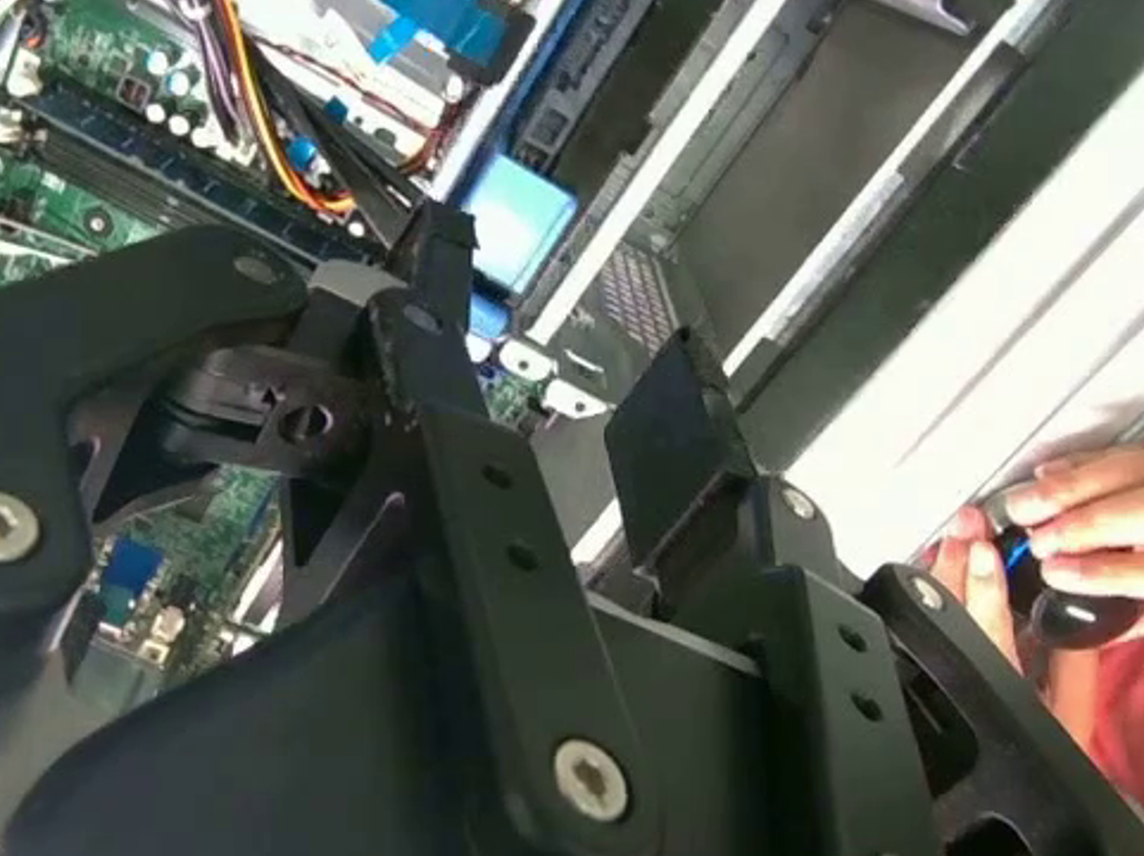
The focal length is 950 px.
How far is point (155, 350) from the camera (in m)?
0.090
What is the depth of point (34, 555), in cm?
6.5
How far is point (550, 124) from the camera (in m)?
0.213
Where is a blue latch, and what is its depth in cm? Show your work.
Location: (512, 222)
Opposite edges: (466, 197), (550, 250)
Apparent size = sqrt((550 - 466)^2 + (250 - 197)^2) = 99 px
True size ≈ 2.3 cm
Distance = focal length * true size / apparent size = 950 * 2.3 / 99 = 22.1 cm
